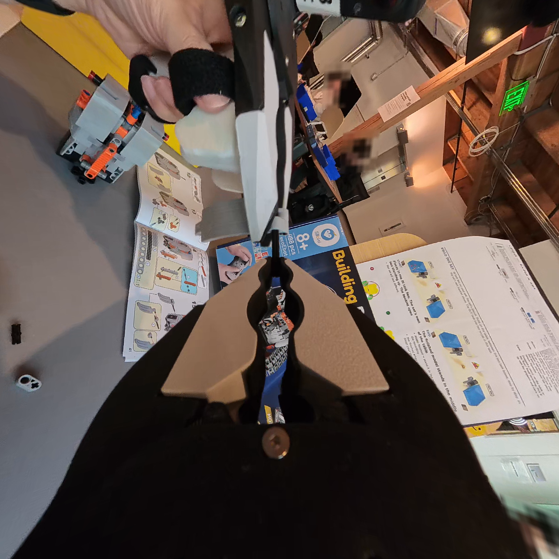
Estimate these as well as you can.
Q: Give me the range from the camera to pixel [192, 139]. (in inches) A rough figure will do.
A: 5 inches
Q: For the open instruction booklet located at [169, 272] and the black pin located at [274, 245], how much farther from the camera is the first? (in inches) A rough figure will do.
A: 8 inches
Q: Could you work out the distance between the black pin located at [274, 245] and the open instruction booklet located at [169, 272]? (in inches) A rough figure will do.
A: 10 inches
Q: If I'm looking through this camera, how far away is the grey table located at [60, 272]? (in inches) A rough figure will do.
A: 9 inches
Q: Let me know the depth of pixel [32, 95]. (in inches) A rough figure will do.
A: 11 inches
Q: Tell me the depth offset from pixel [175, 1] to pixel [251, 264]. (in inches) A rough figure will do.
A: 11 inches
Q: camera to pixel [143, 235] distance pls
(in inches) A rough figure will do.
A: 12 inches
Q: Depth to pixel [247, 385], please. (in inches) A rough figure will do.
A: 3 inches
